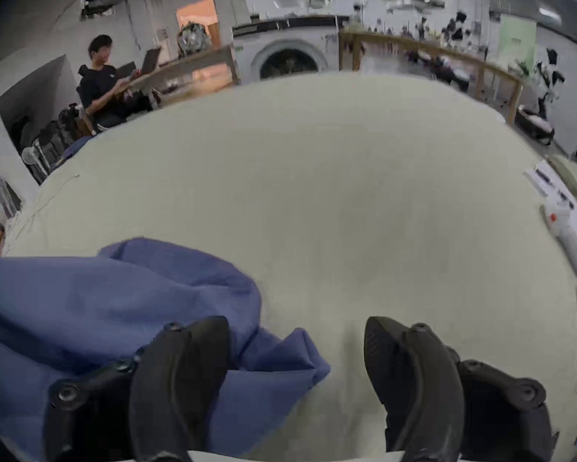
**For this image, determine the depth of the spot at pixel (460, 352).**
10.9 cm

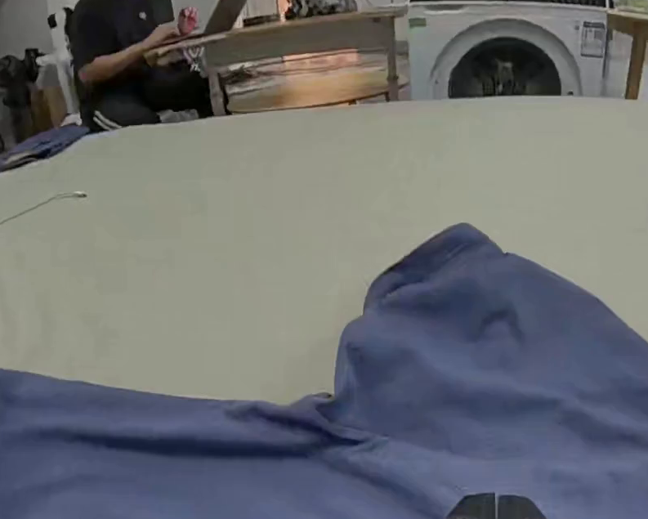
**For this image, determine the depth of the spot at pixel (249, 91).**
198.5 cm

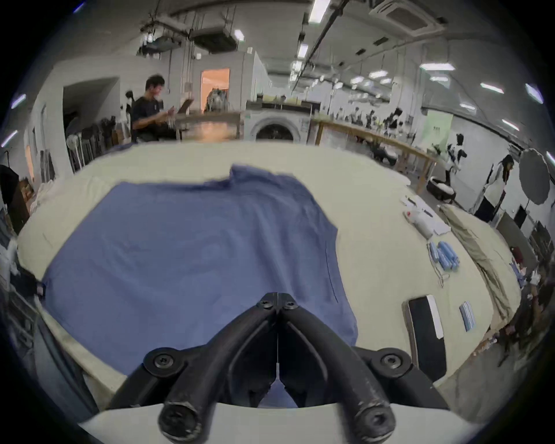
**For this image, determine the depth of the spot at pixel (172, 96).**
384.3 cm

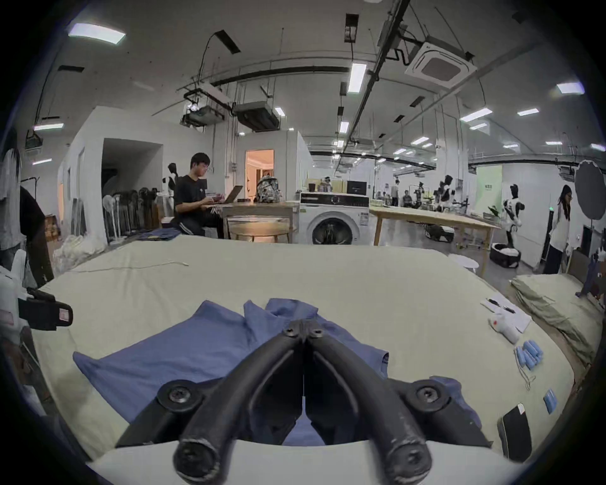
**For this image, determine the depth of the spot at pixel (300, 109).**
685.1 cm

